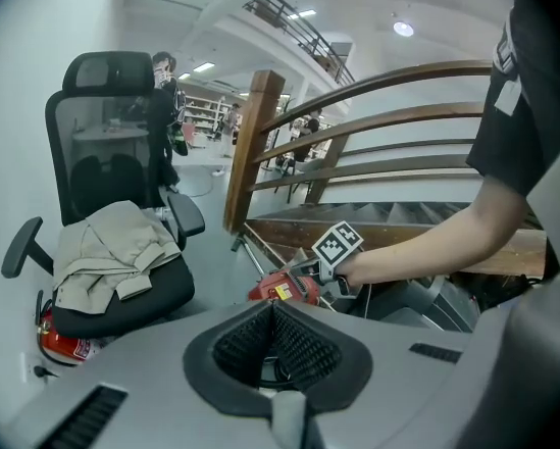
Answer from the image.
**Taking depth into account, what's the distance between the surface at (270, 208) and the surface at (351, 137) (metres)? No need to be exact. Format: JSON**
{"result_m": 1.5}

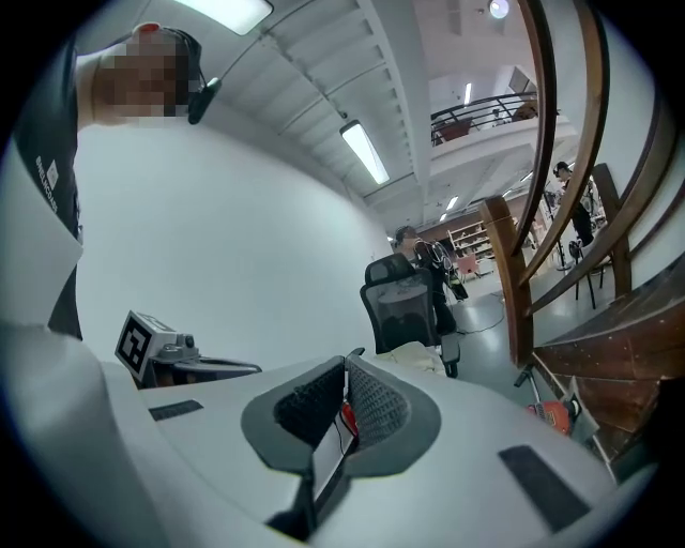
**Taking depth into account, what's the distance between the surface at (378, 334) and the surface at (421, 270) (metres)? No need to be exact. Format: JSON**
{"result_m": 0.6}

